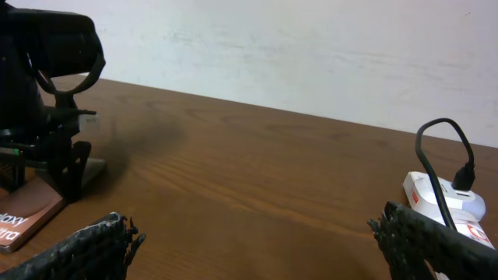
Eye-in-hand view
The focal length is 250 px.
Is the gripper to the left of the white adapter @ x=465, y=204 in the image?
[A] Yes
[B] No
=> [A]
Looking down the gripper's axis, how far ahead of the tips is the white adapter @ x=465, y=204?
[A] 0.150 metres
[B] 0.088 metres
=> [A]
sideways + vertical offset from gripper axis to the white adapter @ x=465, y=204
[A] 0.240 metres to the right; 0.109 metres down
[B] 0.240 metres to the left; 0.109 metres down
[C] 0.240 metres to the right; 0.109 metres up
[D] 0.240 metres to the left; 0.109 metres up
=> [A]
